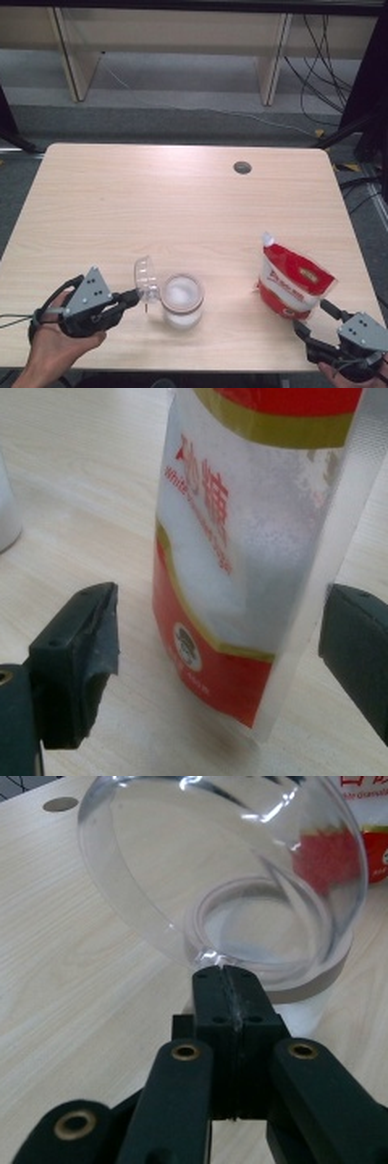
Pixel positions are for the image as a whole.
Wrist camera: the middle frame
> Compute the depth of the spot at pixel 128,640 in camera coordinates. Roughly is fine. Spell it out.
twenty centimetres
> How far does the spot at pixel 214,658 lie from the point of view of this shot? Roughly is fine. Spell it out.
thirteen centimetres
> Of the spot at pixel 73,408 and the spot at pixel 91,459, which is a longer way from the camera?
the spot at pixel 73,408
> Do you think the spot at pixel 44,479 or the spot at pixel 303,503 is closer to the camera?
the spot at pixel 303,503
